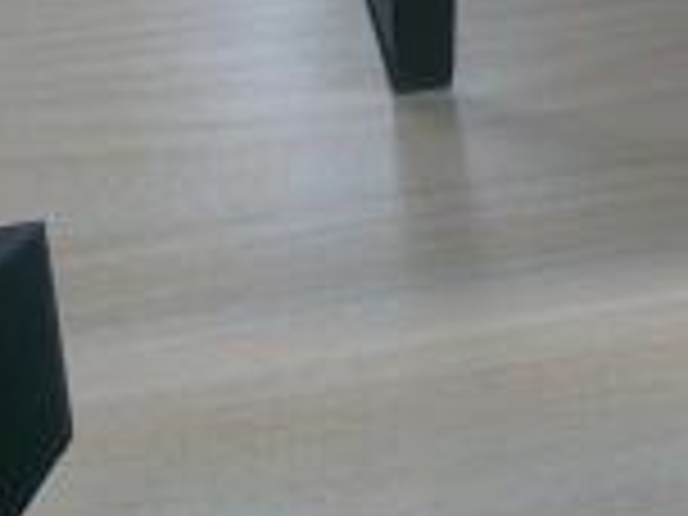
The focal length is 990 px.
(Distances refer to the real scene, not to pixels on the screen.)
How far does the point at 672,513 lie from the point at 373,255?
7.8 centimetres

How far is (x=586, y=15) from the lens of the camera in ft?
0.873

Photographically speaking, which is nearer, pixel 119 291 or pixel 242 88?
pixel 119 291

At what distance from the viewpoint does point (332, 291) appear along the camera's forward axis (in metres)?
0.196

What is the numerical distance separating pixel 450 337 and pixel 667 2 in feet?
0.465

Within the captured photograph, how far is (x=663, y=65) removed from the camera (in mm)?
247

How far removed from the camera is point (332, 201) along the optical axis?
21.5 cm

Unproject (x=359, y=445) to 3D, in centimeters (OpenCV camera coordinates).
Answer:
(0.3, 3.1, 16.9)

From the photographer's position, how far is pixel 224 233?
21.0 cm

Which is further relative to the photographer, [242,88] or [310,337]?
[242,88]

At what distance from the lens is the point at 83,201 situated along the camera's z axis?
0.220 m

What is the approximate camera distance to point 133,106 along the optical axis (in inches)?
9.68

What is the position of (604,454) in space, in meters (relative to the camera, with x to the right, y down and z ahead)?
(0.044, 0.033, 0.164)

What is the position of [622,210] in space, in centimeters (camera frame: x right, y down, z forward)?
(6.0, -1.0, 20.8)

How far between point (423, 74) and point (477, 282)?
6.6 centimetres

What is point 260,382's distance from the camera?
181 mm

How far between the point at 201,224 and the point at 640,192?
9.5 cm

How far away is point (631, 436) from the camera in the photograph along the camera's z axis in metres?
0.166

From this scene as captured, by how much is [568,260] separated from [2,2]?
183 mm

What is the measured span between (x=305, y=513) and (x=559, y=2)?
172 mm
